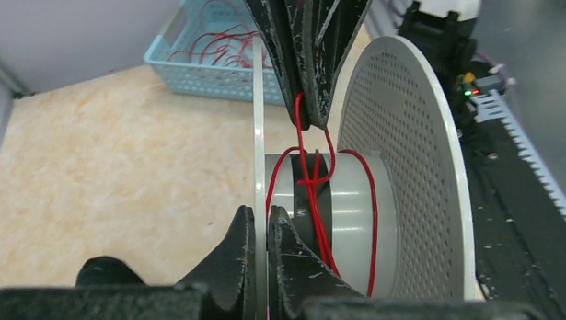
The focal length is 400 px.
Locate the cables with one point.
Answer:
(314, 204)

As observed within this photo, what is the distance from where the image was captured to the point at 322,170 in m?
0.196

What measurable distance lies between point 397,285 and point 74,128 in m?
0.694

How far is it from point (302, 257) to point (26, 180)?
0.717 meters

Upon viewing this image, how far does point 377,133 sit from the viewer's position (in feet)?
0.696

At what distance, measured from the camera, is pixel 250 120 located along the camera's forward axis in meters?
0.643

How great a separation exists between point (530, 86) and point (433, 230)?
52.7 centimetres

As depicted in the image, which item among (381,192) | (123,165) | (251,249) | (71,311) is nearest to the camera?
(71,311)

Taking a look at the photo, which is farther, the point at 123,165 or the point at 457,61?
the point at 123,165

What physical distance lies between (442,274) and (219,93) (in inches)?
22.34

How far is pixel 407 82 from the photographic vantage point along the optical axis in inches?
6.95

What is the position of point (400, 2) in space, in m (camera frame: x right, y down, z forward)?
(0.212, -0.285, 0.732)

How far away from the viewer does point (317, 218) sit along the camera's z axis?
0.601 ft

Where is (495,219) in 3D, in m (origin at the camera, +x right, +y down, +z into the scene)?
(0.253, 0.071, 0.482)

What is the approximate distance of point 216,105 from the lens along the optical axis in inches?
26.56

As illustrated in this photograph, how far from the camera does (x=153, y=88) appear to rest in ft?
2.395

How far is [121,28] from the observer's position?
0.781m

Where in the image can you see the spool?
[412, 168]

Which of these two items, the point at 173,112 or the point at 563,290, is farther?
the point at 173,112

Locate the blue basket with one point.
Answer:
[204,84]
